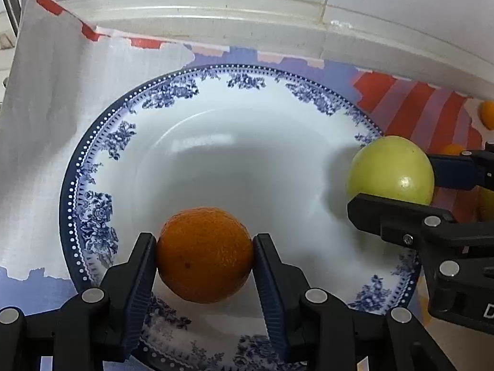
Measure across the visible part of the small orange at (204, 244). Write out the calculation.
Real span ≈ 3.9 cm
Edges: (204, 207), (204, 303)
Apparent span = 303 − 207 = 96 px
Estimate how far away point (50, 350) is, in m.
0.062
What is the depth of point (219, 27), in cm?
22.6
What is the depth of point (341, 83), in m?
0.234
